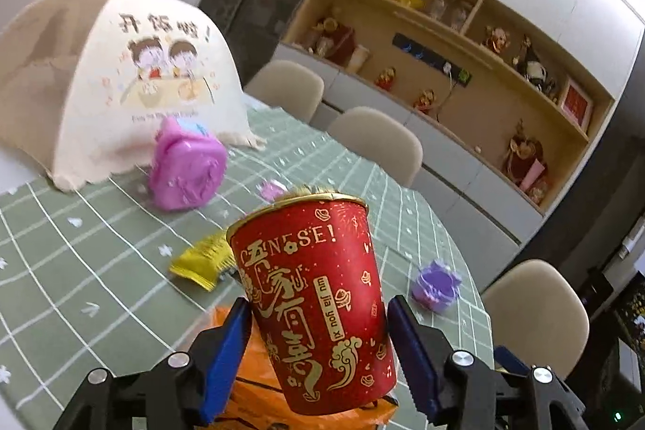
Operator: With the gripper at the image centre, which of its sides is more likely to bump the gold wrapper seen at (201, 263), left or right? Return JSON.
Robot: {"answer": "left"}
Operator: If the red paper cup drifted to the left in the image and the gold wrapper didn't move, would the two get closer horizontally? Return JSON.
Robot: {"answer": "yes"}
Operator: If they were matching objects, which would take up fewer pixels in this wrist-camera shot, the gold wrapper or the red paper cup? Return JSON.
Robot: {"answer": "the gold wrapper"}
Operator: First claim: the gold wrapper is not nearer the camera than the red paper cup. Second claim: the red paper cup is not nearer the camera than the gold wrapper. Which is accurate, the second claim or the first claim? Return JSON.
Robot: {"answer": "the first claim"}
